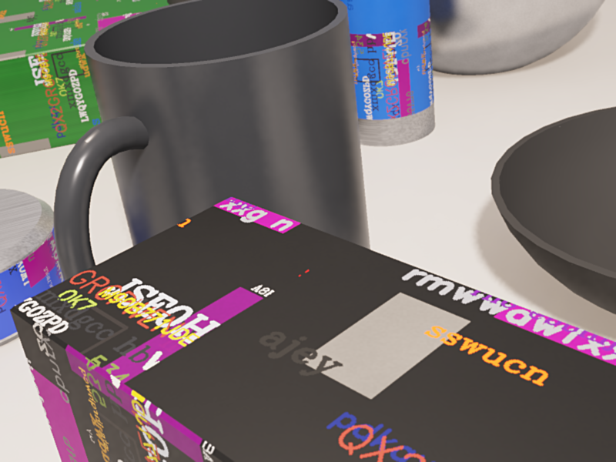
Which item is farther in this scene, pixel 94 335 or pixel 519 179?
pixel 519 179

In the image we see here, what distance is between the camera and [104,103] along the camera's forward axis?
259 mm

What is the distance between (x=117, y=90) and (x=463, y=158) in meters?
0.213

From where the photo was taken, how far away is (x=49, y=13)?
55.5 cm

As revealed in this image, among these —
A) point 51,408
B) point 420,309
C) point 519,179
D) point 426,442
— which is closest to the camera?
point 426,442

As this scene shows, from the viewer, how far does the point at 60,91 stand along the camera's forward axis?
1.578 ft

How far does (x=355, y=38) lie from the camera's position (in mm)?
417

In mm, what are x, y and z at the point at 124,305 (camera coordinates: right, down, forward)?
(-39, 16, 181)

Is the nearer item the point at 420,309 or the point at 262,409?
the point at 262,409

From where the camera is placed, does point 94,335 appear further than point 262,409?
Yes

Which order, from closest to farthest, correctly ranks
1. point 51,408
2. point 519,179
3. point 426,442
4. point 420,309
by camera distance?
point 426,442, point 420,309, point 51,408, point 519,179

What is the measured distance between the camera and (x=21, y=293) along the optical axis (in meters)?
0.313

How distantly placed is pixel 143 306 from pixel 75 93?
1.094 ft

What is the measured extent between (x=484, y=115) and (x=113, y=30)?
23.7 centimetres

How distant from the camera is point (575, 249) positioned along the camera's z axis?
12.41 inches

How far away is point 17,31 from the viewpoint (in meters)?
0.519

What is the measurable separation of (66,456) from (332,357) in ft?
0.272

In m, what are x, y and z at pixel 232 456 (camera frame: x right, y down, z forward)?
(-0.012, 0.036, 0.136)

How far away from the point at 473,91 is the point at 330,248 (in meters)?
0.329

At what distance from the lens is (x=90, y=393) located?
0.170 metres

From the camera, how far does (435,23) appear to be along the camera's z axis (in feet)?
1.540

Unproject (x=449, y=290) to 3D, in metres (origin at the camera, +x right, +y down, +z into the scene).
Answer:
(0.028, 0.012, 0.171)
